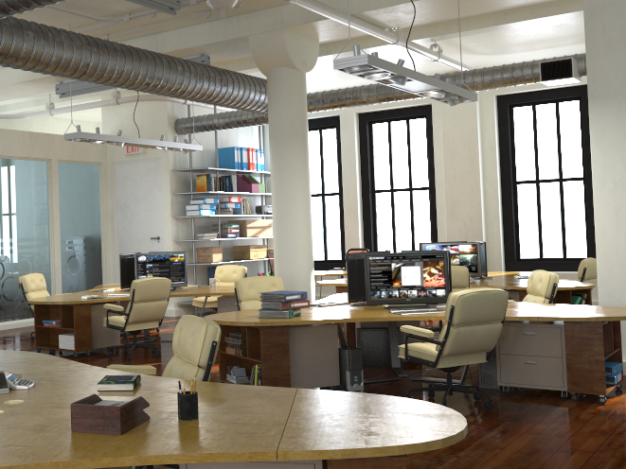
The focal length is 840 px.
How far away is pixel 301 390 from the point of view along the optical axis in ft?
14.2

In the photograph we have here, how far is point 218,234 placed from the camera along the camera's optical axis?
15.9 metres

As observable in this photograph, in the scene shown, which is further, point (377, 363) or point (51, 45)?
point (377, 363)

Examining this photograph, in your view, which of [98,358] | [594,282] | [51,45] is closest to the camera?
[51,45]

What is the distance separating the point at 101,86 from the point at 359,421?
1035 cm

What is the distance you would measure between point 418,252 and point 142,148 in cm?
845

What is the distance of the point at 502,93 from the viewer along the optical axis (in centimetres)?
1672

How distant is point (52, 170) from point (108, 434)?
487 inches

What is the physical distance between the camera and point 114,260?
1629 centimetres

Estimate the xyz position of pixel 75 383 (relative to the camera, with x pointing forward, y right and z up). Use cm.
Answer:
(448, -128, -83)

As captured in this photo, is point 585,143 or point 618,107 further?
point 585,143

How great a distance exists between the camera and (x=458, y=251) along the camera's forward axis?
13.1 metres

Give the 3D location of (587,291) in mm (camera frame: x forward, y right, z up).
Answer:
(11876, 3403, -720)

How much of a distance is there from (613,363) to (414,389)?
1.93 m

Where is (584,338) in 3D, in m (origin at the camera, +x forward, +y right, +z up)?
(7.85, 2.22, -0.88)

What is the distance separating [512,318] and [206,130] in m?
8.99

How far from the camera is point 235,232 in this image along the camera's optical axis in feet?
54.4

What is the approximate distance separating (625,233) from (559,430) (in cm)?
311

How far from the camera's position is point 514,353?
26.9ft

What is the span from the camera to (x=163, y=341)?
12.0m

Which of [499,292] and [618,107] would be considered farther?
[618,107]

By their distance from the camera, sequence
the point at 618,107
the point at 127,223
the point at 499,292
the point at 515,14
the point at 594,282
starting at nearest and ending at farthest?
the point at 499,292 → the point at 618,107 → the point at 515,14 → the point at 594,282 → the point at 127,223

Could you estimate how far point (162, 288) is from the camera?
10399 millimetres
